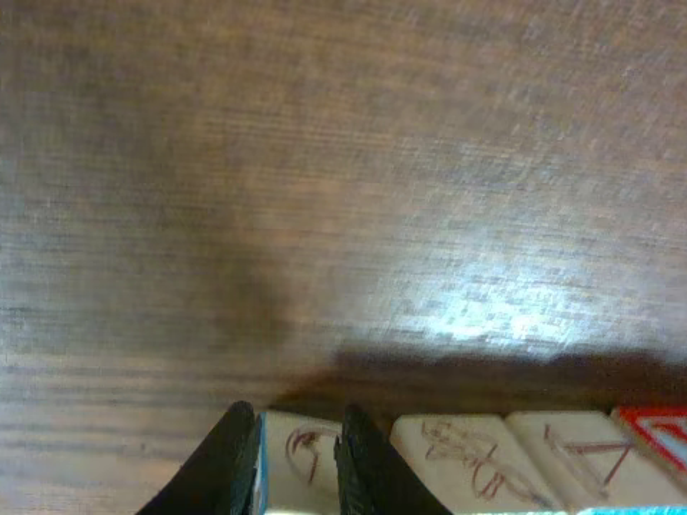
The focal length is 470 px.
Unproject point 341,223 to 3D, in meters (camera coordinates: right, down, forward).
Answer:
(-0.001, -0.007, 0.101)

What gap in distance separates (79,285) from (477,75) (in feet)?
0.306

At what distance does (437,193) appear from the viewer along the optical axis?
0.336 feet

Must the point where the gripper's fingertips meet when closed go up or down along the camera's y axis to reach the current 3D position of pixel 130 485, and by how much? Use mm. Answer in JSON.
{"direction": "down", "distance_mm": 26}

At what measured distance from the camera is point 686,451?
4.66 inches

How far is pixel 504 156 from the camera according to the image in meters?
0.102

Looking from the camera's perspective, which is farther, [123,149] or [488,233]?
[488,233]

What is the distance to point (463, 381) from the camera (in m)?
0.123

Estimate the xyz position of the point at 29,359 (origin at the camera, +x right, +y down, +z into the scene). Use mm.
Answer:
(-72, 23, 99)

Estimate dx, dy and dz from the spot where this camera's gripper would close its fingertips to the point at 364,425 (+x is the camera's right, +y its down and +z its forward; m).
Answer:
(0.014, -0.006, -0.013)

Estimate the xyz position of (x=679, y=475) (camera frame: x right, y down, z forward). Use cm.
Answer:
(7.4, 4.8, 11.1)

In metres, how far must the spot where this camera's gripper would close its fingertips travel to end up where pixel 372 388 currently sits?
0.030

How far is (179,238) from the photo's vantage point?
95 millimetres

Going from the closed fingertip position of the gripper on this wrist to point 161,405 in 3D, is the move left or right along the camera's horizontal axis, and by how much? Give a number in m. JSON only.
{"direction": "left", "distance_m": 0.035}

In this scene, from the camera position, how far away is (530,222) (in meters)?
0.109

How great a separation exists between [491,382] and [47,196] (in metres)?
0.114

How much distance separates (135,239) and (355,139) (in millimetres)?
50

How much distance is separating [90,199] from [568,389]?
0.128 m

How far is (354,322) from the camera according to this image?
0.363 feet

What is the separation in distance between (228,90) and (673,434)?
13.4 cm

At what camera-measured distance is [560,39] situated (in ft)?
0.312

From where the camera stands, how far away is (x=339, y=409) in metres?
0.120

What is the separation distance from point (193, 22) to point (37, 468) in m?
0.113

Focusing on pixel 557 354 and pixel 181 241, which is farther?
pixel 557 354

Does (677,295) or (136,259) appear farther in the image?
(677,295)
